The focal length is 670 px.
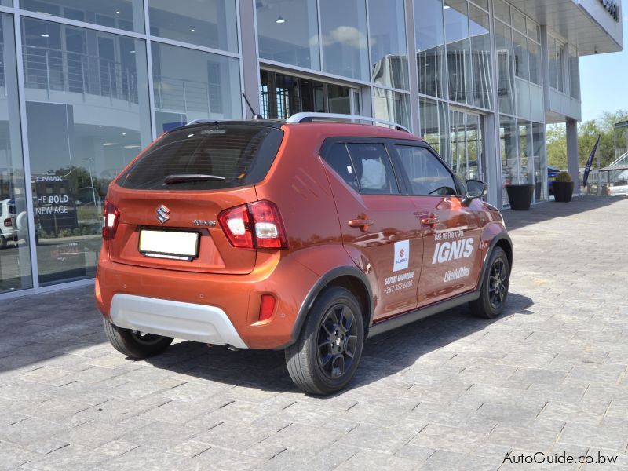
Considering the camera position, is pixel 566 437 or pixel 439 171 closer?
pixel 566 437

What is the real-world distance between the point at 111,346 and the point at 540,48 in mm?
25192

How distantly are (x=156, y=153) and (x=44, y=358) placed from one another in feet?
5.83

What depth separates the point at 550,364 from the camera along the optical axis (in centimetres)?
440

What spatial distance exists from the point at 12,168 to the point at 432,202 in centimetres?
509

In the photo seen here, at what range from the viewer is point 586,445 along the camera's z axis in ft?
10.1

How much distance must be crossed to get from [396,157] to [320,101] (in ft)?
29.5

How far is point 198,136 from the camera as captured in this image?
406cm

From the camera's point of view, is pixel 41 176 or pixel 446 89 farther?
pixel 446 89

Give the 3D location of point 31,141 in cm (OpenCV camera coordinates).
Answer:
(-331, -110, 779)

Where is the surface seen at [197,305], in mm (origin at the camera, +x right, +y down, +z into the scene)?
(-636, 384, 3637)

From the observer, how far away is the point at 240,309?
354 cm

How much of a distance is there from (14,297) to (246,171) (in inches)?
197

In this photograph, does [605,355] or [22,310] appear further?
[22,310]

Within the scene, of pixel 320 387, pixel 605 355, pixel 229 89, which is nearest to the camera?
pixel 320 387

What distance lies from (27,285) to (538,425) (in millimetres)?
6292

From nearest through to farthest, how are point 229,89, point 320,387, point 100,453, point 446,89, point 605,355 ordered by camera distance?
point 100,453 < point 320,387 < point 605,355 < point 229,89 < point 446,89

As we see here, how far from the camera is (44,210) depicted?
792cm

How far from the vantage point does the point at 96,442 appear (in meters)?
3.21

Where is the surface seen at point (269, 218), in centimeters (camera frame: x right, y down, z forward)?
(-24, -9, 356)

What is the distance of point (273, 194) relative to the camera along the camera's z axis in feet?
11.8

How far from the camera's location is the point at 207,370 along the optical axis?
14.4 feet

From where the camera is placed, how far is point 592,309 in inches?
243
